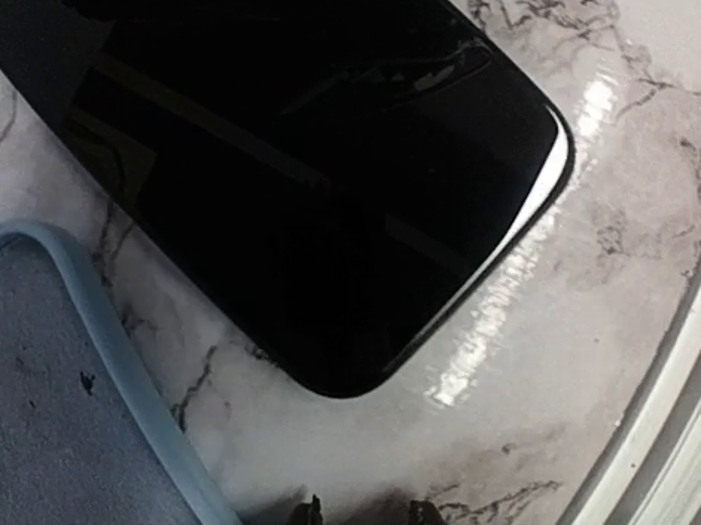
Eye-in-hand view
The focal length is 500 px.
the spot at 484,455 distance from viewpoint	96 mm
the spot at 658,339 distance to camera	97 mm
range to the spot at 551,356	96 mm
